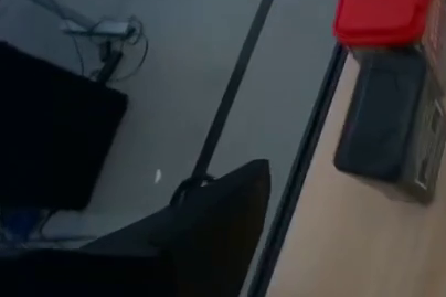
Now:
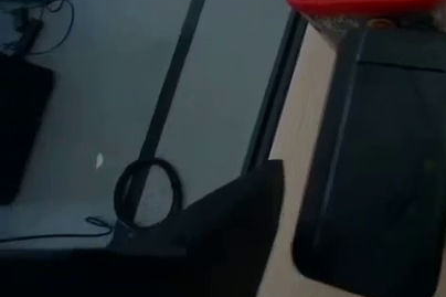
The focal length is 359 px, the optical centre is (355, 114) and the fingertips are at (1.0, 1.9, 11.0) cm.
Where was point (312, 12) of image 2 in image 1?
[351, 46]
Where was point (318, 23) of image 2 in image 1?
[354, 53]
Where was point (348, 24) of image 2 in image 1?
[368, 52]
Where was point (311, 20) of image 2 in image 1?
[350, 52]
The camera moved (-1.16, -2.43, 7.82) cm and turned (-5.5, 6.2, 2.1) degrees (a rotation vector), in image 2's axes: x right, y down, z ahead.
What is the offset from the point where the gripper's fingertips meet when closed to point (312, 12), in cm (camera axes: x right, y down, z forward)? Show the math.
Same point in image 1: (351, 46)
Lens distortion: small
Corrected for the turn = (351, 46) rotated by (5.5, -6.2, -2.1) degrees = (308, 10)
Shift in x = 308 - 312 = -4 px, too small to triangulate
Estimated depth ≈ 9.1 cm
Right of the camera = (x - centre x) × depth / focal length = (312 - 355) × 9.1 / 359 = -1.1 cm
Down from the camera = (y - centre y) × depth / focal length = (12 - 114) × 9.1 / 359 = -2.6 cm
Offset = (right, down, depth) - fingertips = (-1.1, -2.6, 9.1) - (1.0, 1.9, 11.0) = (-2.1, -4.5, -1.9) cm
Between the fingers? no
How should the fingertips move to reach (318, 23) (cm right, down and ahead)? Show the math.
Same point in image 1: (354, 53)
Lens distortion: small
Corrected for the turn = (354, 53) rotated by (5.5, -6.2, -2.1) degrees = (312, 17)
Shift in x = 312 - 318 = -6 px, too small to triangulate
Estimated depth ≈ 9.6 cm
Right of the camera = (x - centre x) × depth / focal length = (318 - 355) × 9.6 / 359 = -1.0 cm
Down from the camera = (y - centre y) × depth / focal length = (23 - 114) × 9.6 / 359 = -2.4 cm
Offset = (right, down, depth) - fingertips = (-1.0, -2.4, 9.6) - (1.0, 1.9, 11.0) = (-2.0, -4.3, -1.4) cm
Between the fingers? no
